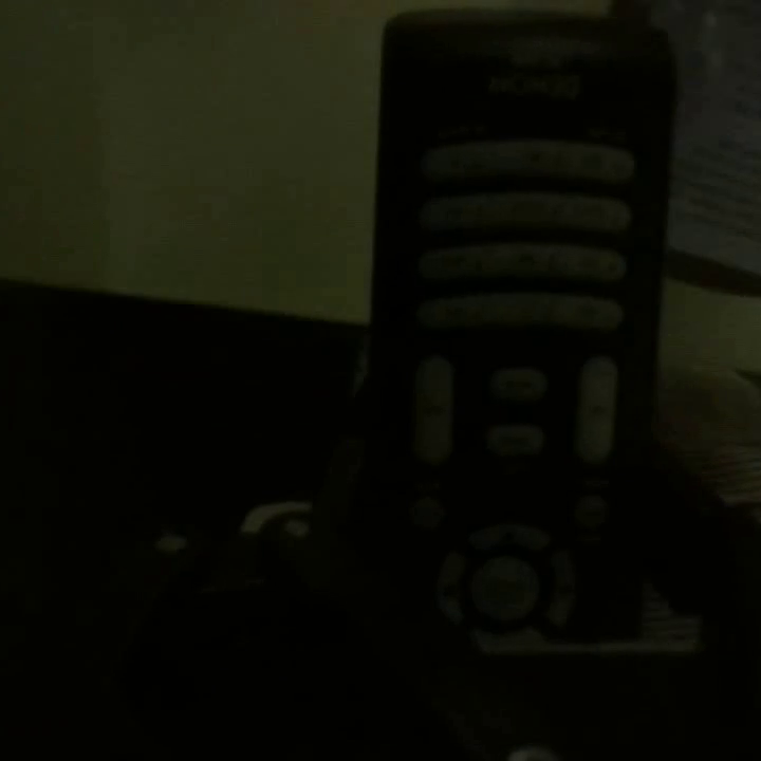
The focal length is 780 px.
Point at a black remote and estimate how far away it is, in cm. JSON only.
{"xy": [527, 96], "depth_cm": 12.4}
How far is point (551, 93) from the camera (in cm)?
12.4
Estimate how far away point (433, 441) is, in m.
0.131
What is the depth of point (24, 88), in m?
0.197
